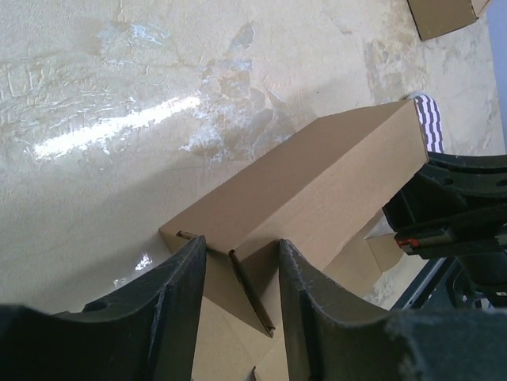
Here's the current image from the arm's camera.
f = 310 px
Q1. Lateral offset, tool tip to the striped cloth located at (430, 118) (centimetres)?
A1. right: 22 cm

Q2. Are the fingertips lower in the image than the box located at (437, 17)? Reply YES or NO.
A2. YES

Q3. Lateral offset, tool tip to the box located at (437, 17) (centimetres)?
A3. right: 23 cm

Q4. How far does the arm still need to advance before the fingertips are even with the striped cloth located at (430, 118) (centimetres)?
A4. approx. 24 cm

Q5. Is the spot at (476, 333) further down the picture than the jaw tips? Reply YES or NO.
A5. YES

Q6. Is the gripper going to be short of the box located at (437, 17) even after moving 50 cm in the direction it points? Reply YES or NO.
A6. NO

